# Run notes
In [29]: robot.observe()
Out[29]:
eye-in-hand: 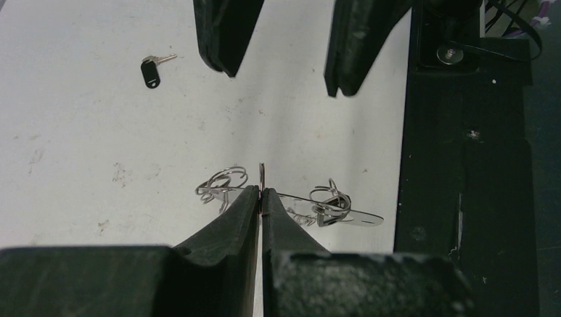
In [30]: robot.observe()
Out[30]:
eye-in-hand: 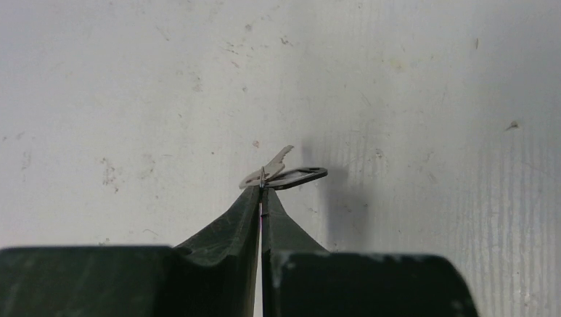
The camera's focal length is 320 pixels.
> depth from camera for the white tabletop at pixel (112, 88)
From the lens, the white tabletop at pixel (112, 88) is about 29.9 cm away.
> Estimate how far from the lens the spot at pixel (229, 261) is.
The camera sees the spot at pixel (229, 261) at a depth of 6.6 cm.
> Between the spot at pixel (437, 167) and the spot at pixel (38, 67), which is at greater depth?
Of the two, the spot at pixel (437, 167) and the spot at pixel (38, 67), the farther is the spot at pixel (38, 67).
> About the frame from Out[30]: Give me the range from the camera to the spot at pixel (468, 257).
The camera sees the spot at pixel (468, 257) at a depth of 17.6 cm.
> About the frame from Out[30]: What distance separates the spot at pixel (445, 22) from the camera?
The spot at pixel (445, 22) lies at roughly 18.7 cm from the camera.
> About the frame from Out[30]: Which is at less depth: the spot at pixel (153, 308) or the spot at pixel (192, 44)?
Checking the spot at pixel (153, 308) against the spot at pixel (192, 44), the one with less depth is the spot at pixel (153, 308).
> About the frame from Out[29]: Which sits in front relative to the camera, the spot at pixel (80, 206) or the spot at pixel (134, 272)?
Out of the spot at pixel (80, 206) and the spot at pixel (134, 272), closest to the camera is the spot at pixel (134, 272).
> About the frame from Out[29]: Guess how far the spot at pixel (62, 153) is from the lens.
Along the camera's viewing axis, the spot at pixel (62, 153) is 43.5 cm out.
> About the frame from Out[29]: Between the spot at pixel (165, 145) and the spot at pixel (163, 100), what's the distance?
From the spot at pixel (165, 145) to the spot at pixel (163, 100) it is 6.9 cm.
